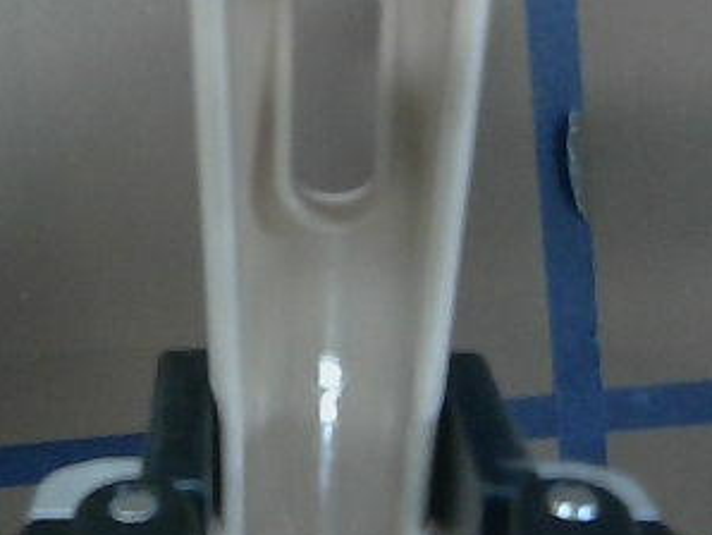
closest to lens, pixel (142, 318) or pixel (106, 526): pixel (106, 526)
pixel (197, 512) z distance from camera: 11.7 cm
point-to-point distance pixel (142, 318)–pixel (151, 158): 3.5 cm
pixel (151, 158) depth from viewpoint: 22.4 cm
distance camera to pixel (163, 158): 22.4 cm
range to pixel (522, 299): 23.6 cm
